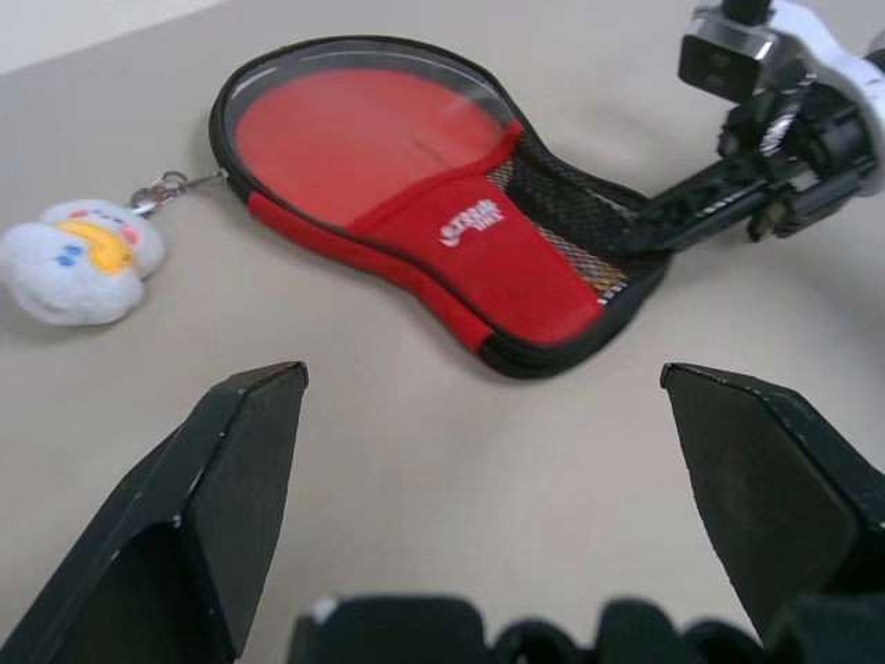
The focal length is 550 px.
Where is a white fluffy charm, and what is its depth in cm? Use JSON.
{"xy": [75, 266], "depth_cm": 22.6}
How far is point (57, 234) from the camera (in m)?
0.230
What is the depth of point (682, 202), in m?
0.262
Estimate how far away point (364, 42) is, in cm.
36.5
